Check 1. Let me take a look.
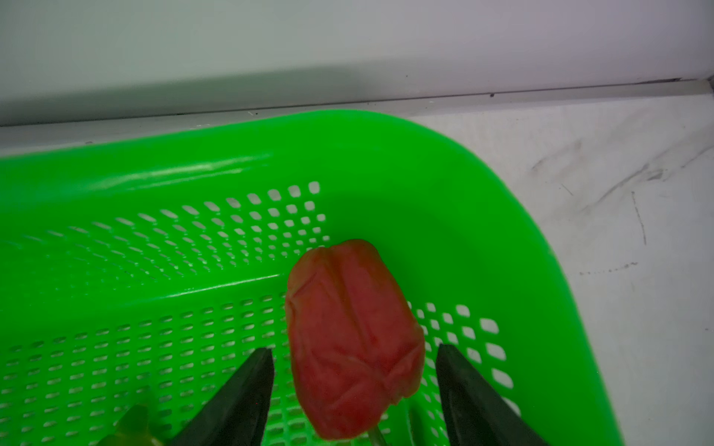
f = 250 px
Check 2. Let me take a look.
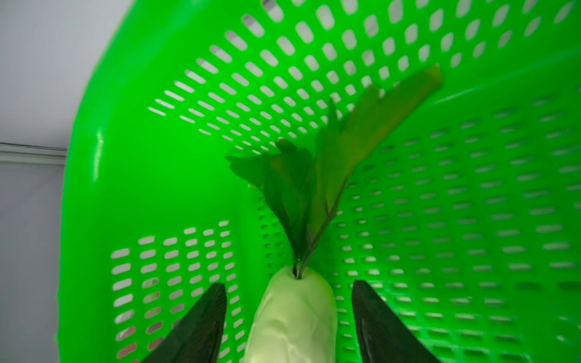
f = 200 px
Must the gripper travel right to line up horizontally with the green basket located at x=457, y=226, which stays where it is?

yep

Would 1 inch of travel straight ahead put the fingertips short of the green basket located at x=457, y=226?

nope

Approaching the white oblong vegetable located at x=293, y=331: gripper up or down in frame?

down

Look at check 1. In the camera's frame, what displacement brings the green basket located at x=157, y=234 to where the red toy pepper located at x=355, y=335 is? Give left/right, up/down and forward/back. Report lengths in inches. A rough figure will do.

right by 3, down by 2, forward by 0

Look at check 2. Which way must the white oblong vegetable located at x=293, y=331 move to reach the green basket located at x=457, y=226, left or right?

right

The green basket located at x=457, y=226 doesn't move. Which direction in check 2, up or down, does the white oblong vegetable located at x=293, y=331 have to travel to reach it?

up

